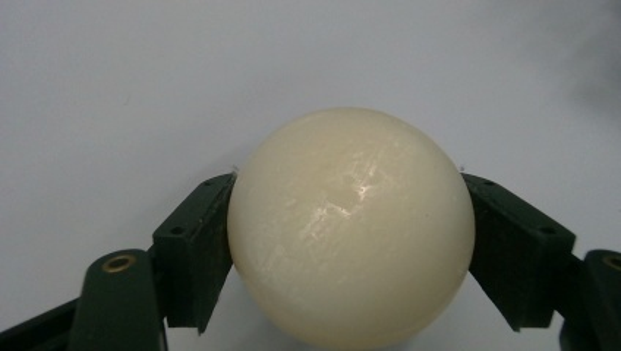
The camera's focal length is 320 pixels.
> I'm trying to figure out if the spot at (589, 101) or the spot at (10, 227) is closer to the camera. Which?
A) the spot at (589, 101)
B) the spot at (10, 227)
B
> Is the camera more than 10 cm away from the spot at (620, 142)?
A) Yes
B) No
A
> The spot at (41, 142) is how far from the spot at (456, 34)?
A) 24.5 cm
B) 13.4 cm
A
> I'd like the distance from the camera to the spot at (598, 34).
A) 31.9 cm
B) 20.4 cm
B
> distance camera the spot at (41, 142)
A) 16.1 cm
B) 8.1 cm
C) 4.1 cm
D) 2.1 cm
A
> What's the depth to the spot at (216, 50)?
A) 19.2 cm
B) 8.9 cm
A
> distance the spot at (620, 142) and the spot at (598, 34)
A) 8.6 cm
B) 4.5 cm
A
> What's the distance from my viewpoint to the spot at (456, 34)?
A) 31.0 cm
B) 20.2 cm
B
